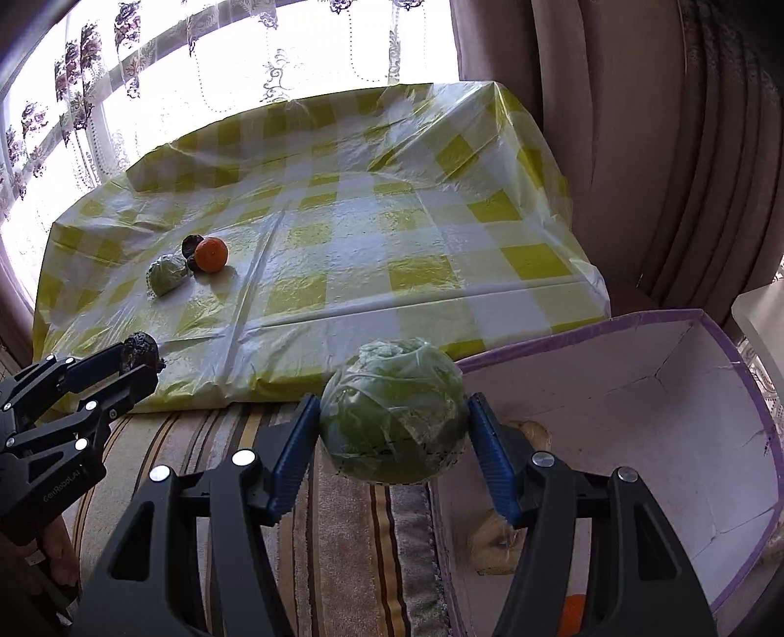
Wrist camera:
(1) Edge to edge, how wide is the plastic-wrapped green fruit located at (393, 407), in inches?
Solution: About 2.1 inches, judging by the image.
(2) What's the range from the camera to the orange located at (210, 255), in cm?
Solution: That's 29.3 centimetres.
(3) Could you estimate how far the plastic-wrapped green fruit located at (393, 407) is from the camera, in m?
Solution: Estimated at 0.096 metres.
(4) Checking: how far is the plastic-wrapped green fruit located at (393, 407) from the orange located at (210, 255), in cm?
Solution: Approximately 30.7 centimetres.
